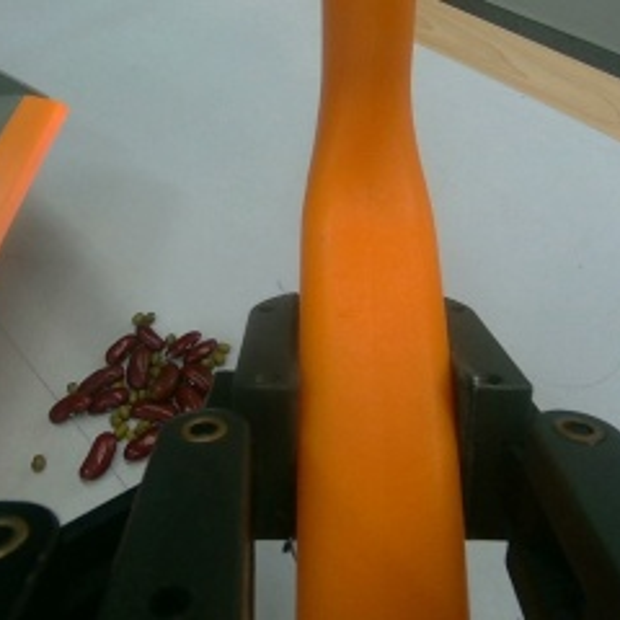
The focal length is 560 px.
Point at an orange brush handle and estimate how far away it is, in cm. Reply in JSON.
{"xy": [381, 507], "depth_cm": 7.3}
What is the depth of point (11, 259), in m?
0.245
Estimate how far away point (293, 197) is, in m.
0.273
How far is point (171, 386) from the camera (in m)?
0.205
